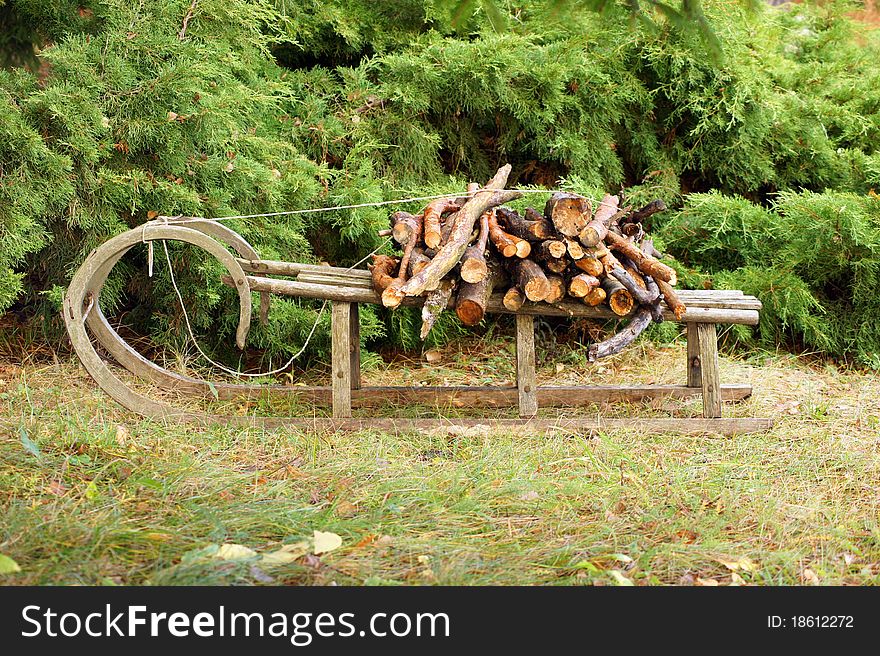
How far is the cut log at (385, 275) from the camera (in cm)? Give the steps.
Edges: (379, 254), (379, 295)
Actual size ≈ 18.8 cm
Size in pixels = 295 - 254 = 41 px
Focal length ≈ 870 px
Distance from the camera = focal length × actual size / size in pixels = 870 × 18.8 / 41 = 398.9 cm
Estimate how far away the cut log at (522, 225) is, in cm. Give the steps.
Edges: (498, 219), (553, 233)
Actual size ≈ 26.6 cm
Size in pixels = √((553 - 498)² + (233 - 219)²) = 57 px
Distance from the camera = focal length × actual size / size in pixels = 870 × 26.6 / 57 = 406.0 cm
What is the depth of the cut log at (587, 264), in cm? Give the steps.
Edges: (576, 260), (602, 274)
Actual size ≈ 13.4 cm
Size in pixels = √((602 - 576)² + (274 - 260)²) = 30 px
Distance from the camera = focal length × actual size / size in pixels = 870 × 13.4 / 30 = 388.6 cm
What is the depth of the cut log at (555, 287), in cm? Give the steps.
Edges: (553, 274), (553, 304)
Actual size ≈ 13.4 cm
Size in pixels = 304 - 274 = 30 px
Distance from the camera = focal length × actual size / size in pixels = 870 × 13.4 / 30 = 388.6 cm
